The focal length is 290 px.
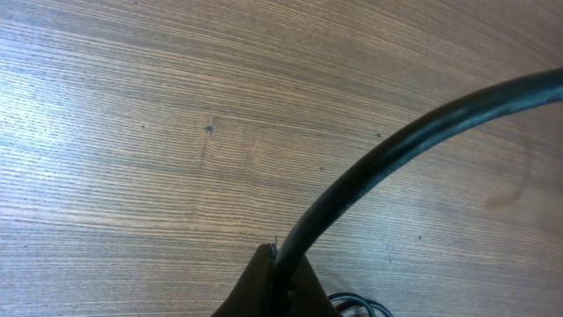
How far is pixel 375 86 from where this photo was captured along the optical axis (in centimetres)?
29.0

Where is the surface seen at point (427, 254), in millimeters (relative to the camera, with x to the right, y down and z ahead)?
(156, 102, 303)

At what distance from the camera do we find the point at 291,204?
0.255m

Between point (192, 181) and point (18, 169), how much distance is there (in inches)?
4.49

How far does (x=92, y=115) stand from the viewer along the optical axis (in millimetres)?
208

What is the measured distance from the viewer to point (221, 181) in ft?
0.776

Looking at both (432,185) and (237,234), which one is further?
(432,185)

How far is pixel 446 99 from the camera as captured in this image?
321 millimetres

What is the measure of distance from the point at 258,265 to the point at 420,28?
335 millimetres

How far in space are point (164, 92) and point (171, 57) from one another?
0.029 m

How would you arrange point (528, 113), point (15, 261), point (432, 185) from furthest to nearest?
1. point (528, 113)
2. point (432, 185)
3. point (15, 261)

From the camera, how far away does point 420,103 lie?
308 mm

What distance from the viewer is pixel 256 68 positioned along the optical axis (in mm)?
250

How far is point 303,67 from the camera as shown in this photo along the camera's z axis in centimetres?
26.5

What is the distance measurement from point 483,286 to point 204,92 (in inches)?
14.65

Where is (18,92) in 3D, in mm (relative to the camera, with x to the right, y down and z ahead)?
(-182, -46, 194)

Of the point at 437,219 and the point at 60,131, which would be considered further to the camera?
the point at 437,219

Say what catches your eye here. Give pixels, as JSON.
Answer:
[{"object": "thin black cord", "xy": [378, 154]}]
